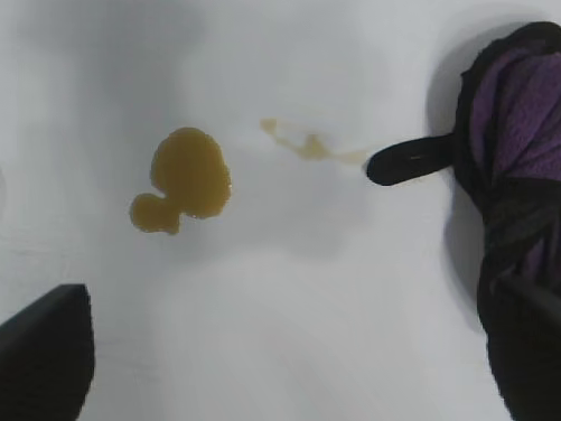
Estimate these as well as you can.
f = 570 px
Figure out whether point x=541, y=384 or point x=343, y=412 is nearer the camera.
point x=541, y=384
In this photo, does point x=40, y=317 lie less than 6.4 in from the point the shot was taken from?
yes
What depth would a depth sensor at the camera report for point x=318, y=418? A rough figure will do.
approximately 11 in
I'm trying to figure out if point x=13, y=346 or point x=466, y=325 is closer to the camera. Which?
point x=13, y=346
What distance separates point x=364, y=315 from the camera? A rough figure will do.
approximately 11 in
